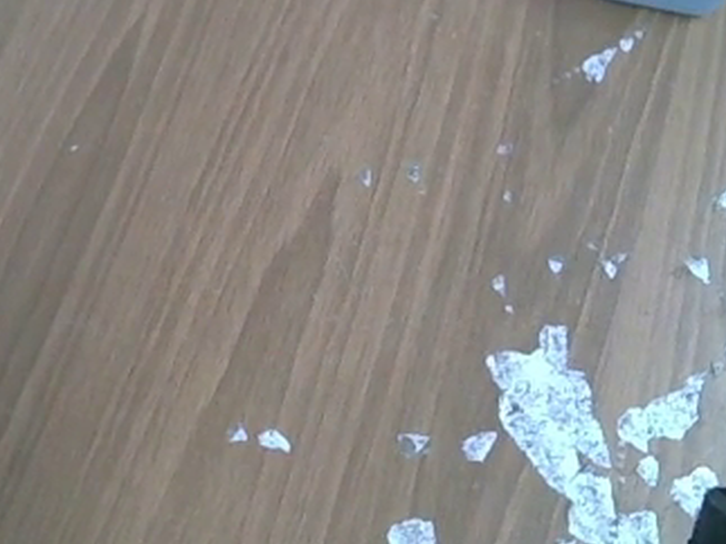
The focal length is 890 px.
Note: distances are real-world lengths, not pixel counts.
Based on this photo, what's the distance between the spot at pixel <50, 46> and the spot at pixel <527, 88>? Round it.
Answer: Approximately 16 cm.
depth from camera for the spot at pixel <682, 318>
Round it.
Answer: About 27 cm.
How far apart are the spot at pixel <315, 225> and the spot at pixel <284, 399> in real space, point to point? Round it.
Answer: They're about 5 cm apart.
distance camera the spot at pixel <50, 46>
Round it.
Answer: 28 cm, roughly.
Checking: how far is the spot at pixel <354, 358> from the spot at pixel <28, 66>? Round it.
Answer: Around 14 cm.
